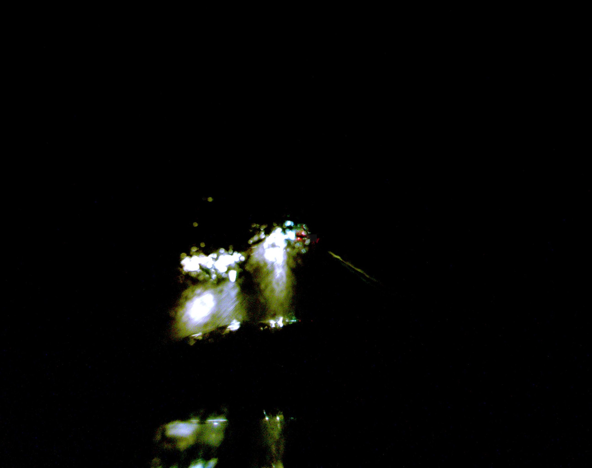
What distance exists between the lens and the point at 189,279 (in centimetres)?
825

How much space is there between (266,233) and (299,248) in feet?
50.1

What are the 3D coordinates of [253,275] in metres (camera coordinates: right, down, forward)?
(-1.76, 1.58, 8.29)

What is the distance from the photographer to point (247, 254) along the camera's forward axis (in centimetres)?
997

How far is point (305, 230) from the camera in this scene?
2706 centimetres

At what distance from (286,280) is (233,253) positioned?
121 inches

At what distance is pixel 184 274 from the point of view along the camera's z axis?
8834 millimetres

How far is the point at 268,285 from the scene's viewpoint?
675cm

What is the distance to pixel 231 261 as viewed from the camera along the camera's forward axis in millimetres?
9164

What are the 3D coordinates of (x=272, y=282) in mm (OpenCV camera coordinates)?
(-902, 1579, 7166)

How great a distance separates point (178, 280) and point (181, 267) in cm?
298

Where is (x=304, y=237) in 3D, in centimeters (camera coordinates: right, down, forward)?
(47, 63, 2709)

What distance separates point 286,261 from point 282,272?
3.18 metres

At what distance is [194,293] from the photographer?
589 cm

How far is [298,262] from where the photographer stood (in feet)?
38.1

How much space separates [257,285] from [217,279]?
3011mm

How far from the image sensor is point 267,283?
701 cm

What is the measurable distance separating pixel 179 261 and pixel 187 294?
691cm
